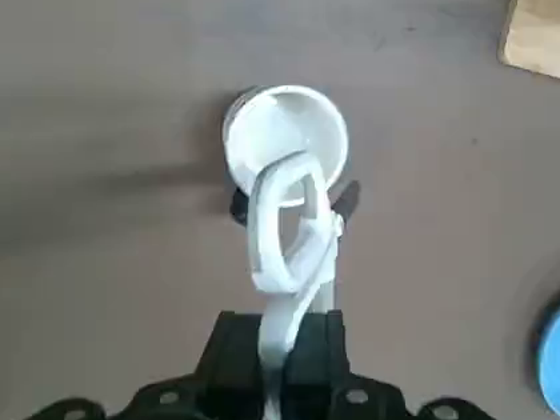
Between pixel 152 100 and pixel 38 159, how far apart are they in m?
0.108

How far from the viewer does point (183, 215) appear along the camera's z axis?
0.485m

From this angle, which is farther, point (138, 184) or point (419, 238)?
point (419, 238)

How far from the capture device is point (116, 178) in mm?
463

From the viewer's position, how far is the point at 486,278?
57.2 centimetres

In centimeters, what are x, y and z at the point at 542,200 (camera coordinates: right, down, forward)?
(29.4, -1.0, 55.9)

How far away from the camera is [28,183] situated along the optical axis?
0.451 m

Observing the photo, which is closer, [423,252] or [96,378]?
[96,378]

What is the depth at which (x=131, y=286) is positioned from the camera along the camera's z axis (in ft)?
1.619

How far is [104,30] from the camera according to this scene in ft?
1.405

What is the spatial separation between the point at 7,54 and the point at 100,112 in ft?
0.272

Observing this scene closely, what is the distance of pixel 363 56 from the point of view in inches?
18.75

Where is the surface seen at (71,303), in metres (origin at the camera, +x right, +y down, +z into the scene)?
(-0.189, 0.084, 0.486)

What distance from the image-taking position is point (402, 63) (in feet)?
1.593

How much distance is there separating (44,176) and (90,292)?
113 mm

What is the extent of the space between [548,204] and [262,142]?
34.4cm

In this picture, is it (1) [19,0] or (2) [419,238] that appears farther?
(2) [419,238]
